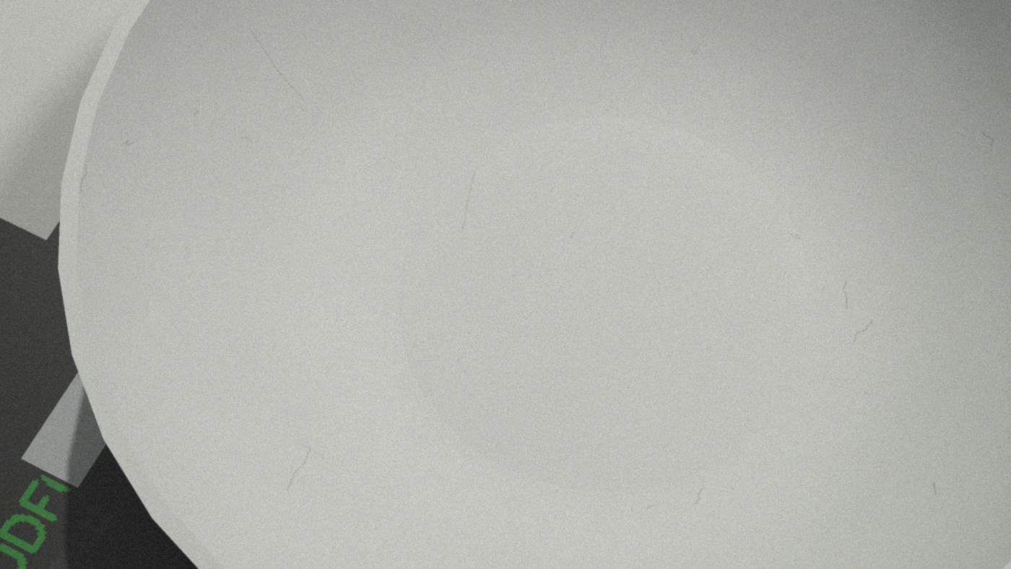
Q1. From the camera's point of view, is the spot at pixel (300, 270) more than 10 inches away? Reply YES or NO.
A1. YES

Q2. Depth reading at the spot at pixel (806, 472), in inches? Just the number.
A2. 15.7

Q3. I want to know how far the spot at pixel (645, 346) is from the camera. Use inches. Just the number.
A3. 16.2

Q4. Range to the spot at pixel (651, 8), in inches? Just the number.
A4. 17.1

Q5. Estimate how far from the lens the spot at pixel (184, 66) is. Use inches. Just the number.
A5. 16.0

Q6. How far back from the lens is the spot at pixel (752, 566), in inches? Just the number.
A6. 15.2

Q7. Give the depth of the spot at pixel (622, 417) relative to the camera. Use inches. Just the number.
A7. 15.9

